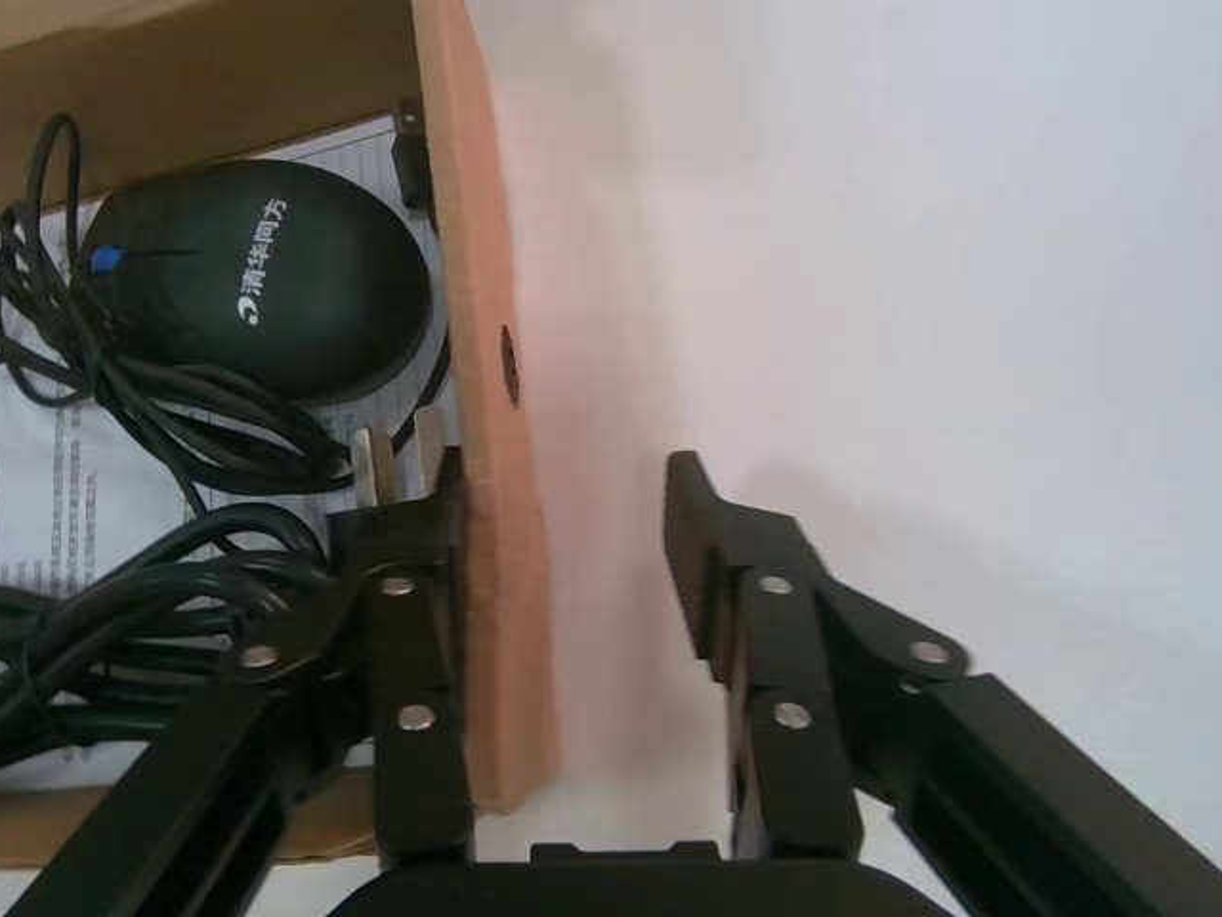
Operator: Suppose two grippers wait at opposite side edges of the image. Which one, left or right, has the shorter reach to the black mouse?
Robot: left
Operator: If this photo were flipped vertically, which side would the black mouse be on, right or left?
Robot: left
